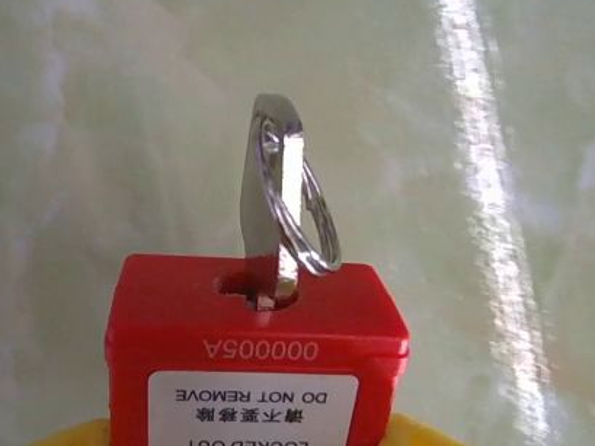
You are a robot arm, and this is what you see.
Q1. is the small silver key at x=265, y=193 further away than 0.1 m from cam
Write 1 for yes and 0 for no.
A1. 0

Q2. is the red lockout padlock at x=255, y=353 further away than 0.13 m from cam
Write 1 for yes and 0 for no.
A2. 0

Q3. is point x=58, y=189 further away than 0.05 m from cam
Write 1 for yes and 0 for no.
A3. 1

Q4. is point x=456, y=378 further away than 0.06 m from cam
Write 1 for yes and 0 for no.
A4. 1

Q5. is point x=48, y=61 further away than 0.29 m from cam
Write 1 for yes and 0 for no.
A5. 0

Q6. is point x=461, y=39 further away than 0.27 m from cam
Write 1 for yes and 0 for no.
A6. 0

